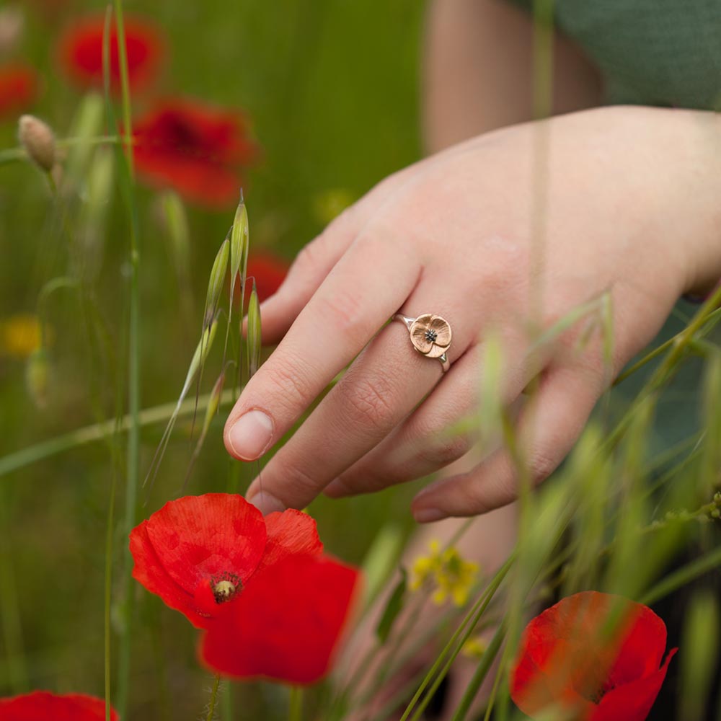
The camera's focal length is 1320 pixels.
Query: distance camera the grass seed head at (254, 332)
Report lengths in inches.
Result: 14.7
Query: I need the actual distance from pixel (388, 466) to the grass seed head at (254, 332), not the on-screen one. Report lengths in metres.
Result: 0.098
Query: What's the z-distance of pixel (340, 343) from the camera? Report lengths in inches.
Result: 16.5
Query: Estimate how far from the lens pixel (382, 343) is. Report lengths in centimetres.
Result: 43.3
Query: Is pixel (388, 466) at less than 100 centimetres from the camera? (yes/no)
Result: Yes.
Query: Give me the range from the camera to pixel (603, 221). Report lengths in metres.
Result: 0.453
